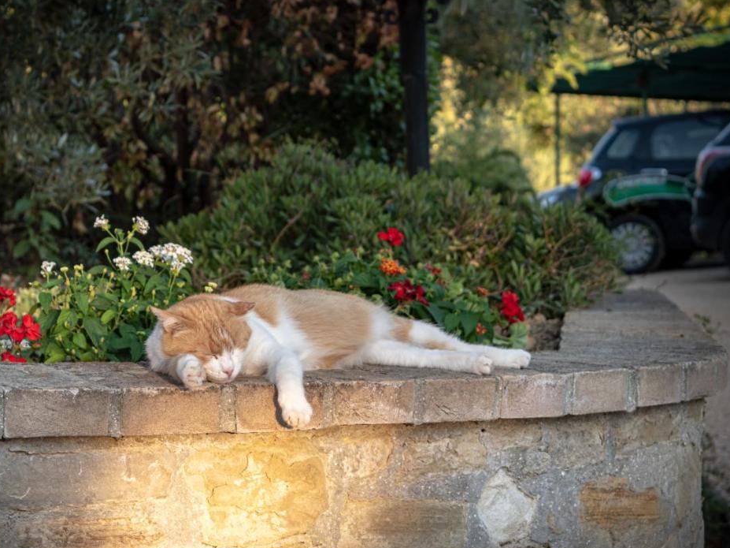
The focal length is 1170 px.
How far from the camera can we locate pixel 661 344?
174 inches

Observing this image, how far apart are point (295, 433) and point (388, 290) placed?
5.16 feet

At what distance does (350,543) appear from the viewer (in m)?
3.53

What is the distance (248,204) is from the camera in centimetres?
639

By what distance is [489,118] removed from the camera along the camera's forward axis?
63.8 feet

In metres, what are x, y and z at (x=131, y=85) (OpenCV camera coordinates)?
(-1.53, -1.23, 7.69)

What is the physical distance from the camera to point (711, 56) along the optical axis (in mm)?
17518

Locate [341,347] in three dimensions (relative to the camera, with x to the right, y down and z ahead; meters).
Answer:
(-0.08, 0.24, 3.87)

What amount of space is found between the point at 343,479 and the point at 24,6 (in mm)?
5189

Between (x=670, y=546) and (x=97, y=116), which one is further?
(x=97, y=116)

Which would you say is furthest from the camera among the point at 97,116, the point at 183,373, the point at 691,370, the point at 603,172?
the point at 603,172

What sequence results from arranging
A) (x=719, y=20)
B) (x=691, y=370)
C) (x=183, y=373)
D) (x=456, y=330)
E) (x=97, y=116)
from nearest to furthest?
(x=183, y=373)
(x=691, y=370)
(x=456, y=330)
(x=97, y=116)
(x=719, y=20)

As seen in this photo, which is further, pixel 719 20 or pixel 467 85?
pixel 719 20

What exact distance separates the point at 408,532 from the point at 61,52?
16.6ft

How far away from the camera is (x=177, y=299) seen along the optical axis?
4.57m

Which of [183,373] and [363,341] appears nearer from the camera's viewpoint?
[183,373]

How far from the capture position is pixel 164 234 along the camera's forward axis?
22.1ft

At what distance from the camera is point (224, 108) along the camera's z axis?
9.43m

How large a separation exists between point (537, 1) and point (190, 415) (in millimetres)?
4258

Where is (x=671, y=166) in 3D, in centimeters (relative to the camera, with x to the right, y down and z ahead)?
(384, -134, 1463)

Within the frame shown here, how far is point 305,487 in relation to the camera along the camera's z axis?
350cm

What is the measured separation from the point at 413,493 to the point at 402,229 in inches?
107

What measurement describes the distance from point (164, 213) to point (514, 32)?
5.19 m
